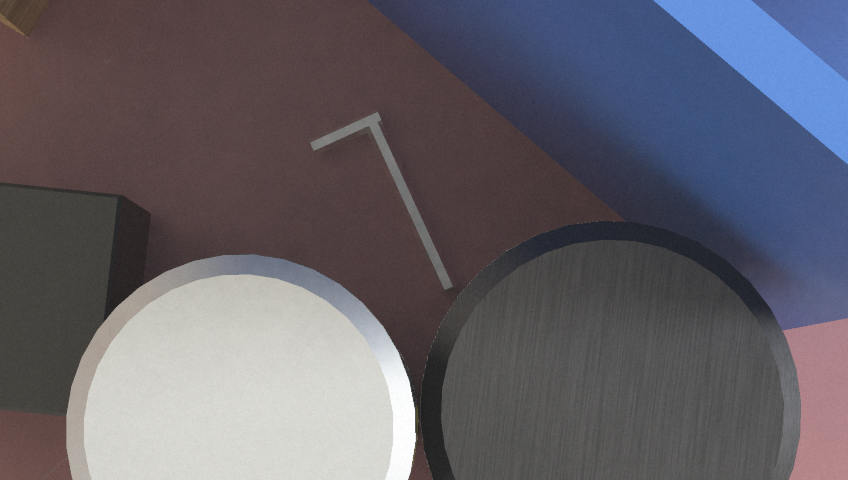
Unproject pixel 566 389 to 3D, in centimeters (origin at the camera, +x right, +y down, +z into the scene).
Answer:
(2.7, 2.9, 41.2)

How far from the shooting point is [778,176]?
34.7 centimetres

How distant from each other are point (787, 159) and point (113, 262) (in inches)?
7.54

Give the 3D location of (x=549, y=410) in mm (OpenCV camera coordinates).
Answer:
(24, 33, 412)

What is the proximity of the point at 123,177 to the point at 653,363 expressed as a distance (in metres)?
0.17

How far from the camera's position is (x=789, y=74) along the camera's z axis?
306 millimetres

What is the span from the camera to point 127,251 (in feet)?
1.61

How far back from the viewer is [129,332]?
40.1 centimetres

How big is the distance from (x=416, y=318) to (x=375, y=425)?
125 mm

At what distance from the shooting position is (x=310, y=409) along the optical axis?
400 mm

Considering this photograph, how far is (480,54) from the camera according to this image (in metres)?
0.47

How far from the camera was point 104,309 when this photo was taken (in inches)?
18.64

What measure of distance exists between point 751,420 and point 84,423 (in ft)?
0.42

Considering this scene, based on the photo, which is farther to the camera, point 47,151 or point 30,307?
point 47,151

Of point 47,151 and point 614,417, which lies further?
point 47,151

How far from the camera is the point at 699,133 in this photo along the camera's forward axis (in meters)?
0.36

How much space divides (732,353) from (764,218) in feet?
0.12

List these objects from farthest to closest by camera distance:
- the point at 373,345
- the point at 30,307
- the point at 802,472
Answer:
the point at 802,472, the point at 30,307, the point at 373,345

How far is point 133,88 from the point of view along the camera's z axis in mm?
528

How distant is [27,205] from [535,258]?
12.6cm

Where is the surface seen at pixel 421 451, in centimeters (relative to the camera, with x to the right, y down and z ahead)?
(-0.1, 5.1, 52.1)

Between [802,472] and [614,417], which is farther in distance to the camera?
[802,472]

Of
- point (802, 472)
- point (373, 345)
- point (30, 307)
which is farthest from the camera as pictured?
point (802, 472)
